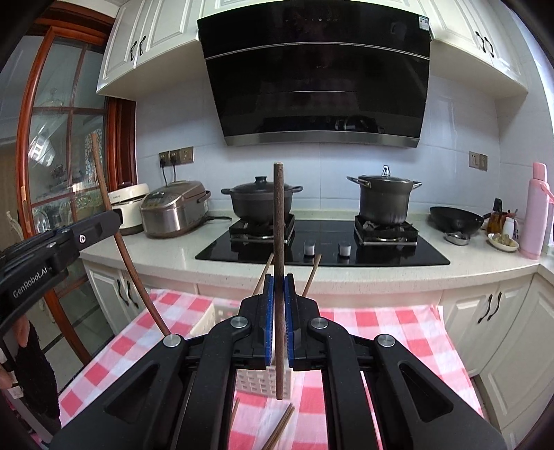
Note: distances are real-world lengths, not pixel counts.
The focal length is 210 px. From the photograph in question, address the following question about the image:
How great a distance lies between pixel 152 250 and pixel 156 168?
2.304ft

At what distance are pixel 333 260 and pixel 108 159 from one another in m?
1.426

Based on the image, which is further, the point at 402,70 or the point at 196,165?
the point at 196,165

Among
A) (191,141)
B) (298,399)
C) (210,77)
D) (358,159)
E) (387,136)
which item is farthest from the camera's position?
(191,141)

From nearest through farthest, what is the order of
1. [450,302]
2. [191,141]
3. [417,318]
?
[417,318] < [450,302] < [191,141]

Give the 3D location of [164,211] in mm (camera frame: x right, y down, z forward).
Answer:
(-461, -69, 776)

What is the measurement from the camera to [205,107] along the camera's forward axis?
988 mm

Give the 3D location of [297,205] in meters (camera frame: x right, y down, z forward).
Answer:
(0.098, -0.120, 1.070)

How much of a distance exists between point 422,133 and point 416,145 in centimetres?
15.5

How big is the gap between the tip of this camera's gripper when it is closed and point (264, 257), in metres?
0.502

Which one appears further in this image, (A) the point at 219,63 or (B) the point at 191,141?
(B) the point at 191,141

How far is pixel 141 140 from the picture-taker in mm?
1110

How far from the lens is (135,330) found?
422 mm

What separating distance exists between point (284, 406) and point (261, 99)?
38.05 inches

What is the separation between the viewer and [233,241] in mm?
755

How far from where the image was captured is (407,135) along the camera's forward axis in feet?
2.507

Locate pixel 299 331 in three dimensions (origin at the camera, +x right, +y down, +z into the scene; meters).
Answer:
(0.008, 0.039, 0.075)

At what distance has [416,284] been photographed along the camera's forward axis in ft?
1.482

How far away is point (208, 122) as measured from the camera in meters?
1.013

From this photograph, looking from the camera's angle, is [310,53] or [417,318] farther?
[310,53]

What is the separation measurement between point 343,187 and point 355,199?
84 millimetres

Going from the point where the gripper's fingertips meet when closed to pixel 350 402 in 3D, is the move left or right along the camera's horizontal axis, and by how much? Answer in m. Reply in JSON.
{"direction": "right", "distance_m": 0.018}

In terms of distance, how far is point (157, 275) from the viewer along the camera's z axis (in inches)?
23.35

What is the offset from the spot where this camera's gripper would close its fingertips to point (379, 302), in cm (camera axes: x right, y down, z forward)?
(26.5, 15.6, 36.7)

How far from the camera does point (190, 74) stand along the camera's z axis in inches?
34.35

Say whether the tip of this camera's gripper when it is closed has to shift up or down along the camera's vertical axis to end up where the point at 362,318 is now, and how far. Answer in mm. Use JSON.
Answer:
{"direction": "down", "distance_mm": 189}

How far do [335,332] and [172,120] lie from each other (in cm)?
134.6
